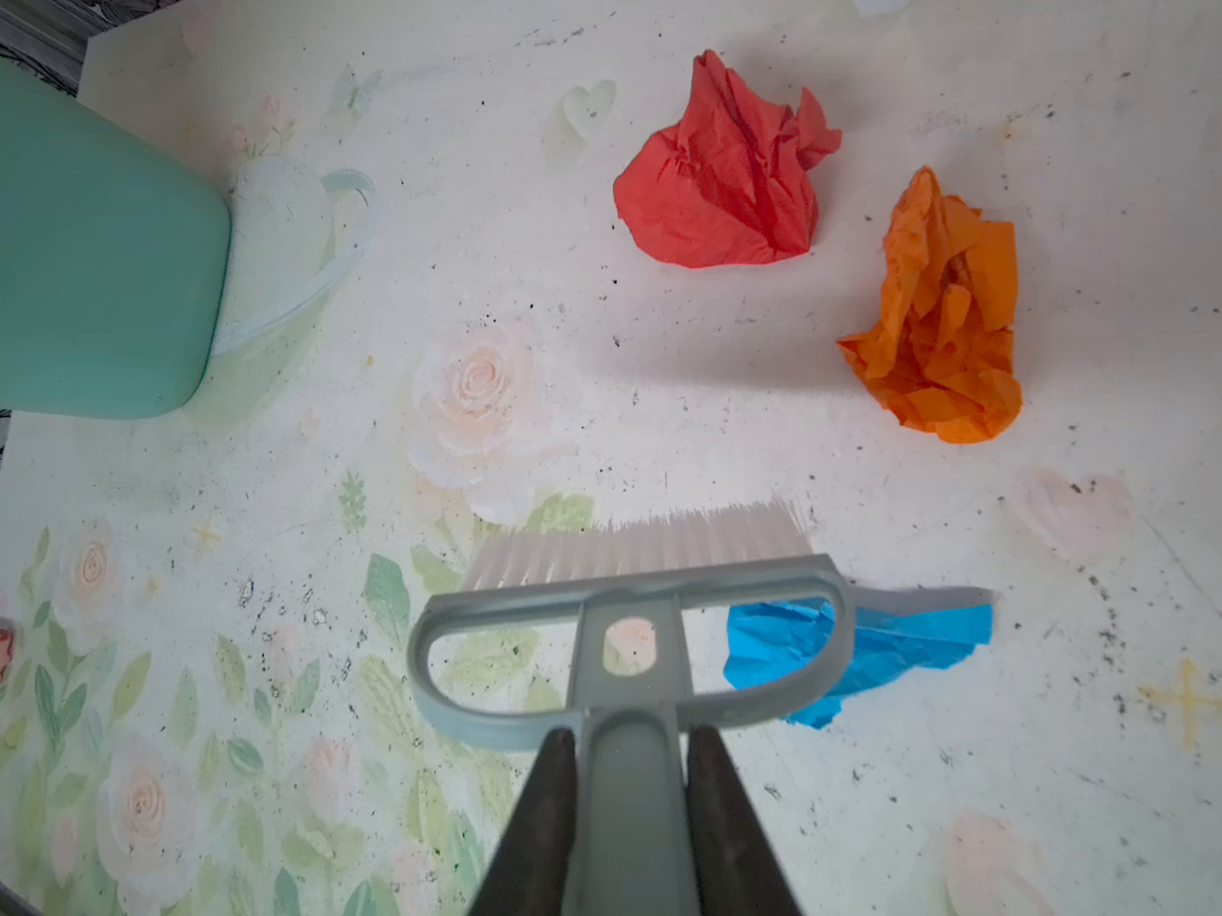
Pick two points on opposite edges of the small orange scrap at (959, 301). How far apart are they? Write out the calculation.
Real size ≈ 8.1 cm
Edges: (908, 426), (993, 222)
Size in the image = √((993 − 908)² + (426 − 222)²) = 221 px
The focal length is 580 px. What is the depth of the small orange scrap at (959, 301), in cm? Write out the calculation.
Depth = focal length × real size ÷ size in the image = 580 × 8.1 ÷ 221 = 21.3 cm
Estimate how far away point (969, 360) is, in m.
0.22
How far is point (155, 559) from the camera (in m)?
0.42
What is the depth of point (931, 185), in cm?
20.4
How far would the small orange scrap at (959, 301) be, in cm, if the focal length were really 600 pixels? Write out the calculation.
Depth = focal length × real size ÷ size in the image = 600 × 8.1 ÷ 221 = 22.0 cm
